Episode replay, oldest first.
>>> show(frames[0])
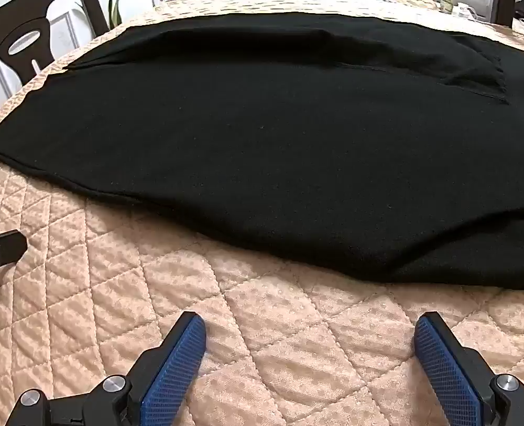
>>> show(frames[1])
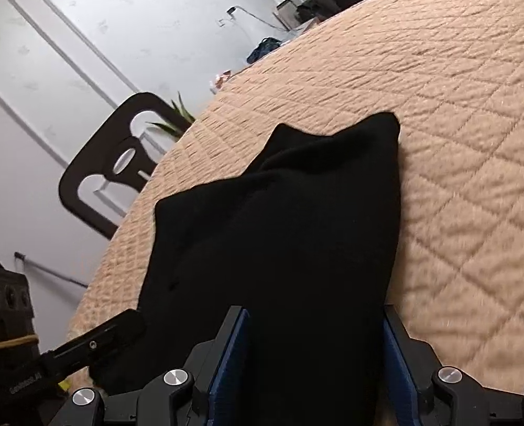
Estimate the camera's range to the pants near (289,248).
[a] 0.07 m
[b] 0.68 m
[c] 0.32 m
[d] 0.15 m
d
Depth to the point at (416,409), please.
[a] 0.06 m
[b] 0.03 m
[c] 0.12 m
a
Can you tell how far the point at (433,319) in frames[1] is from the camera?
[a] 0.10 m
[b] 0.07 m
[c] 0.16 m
a
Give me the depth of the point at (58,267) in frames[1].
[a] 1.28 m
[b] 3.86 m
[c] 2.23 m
a
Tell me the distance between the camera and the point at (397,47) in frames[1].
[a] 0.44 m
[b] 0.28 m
b
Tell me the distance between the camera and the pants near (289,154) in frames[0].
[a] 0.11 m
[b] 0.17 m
b
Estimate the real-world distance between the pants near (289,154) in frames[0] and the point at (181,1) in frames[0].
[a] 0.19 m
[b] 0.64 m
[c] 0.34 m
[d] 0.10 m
b
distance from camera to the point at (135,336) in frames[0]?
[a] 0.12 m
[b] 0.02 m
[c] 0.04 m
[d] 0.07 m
a
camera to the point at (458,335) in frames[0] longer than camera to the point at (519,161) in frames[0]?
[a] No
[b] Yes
a
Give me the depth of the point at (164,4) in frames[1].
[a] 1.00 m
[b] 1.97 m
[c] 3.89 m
b
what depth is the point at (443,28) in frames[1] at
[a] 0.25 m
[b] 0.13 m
a
